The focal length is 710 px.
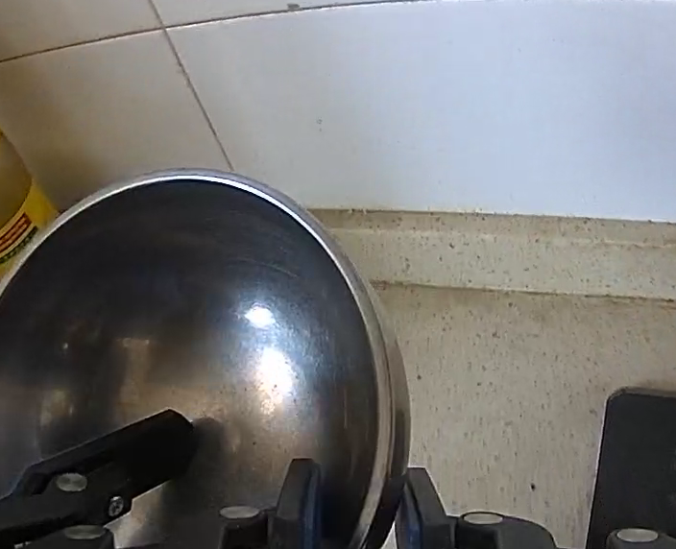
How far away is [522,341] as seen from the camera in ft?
1.17

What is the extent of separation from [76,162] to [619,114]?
316 millimetres

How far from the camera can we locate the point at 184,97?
358mm

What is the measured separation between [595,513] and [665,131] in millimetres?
169

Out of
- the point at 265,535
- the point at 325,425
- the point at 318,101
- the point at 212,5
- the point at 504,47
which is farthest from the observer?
the point at 318,101

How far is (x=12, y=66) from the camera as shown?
0.37m

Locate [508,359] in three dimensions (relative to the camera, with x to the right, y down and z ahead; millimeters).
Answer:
(86, 42, 352)

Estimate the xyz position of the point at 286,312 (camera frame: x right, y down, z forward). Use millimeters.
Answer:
(-12, 9, 163)

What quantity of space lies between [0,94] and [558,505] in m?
0.38

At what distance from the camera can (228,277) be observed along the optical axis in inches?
6.59

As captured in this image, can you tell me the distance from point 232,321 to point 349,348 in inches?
1.47

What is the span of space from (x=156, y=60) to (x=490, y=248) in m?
0.19

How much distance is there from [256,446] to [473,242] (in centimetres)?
22.3

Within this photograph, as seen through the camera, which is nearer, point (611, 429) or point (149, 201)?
point (149, 201)

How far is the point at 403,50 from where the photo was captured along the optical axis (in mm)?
298

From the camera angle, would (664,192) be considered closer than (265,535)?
No

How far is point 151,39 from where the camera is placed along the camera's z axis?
0.33 meters

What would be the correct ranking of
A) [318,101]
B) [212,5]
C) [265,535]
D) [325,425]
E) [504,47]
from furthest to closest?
[318,101]
[212,5]
[504,47]
[325,425]
[265,535]

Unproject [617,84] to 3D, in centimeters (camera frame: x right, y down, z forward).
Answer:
(11.6, -8.0, 27.7)

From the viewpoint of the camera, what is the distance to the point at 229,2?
302mm

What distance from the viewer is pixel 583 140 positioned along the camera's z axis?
1.001 ft

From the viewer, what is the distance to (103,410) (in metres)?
0.17

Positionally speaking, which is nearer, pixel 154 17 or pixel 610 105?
pixel 610 105
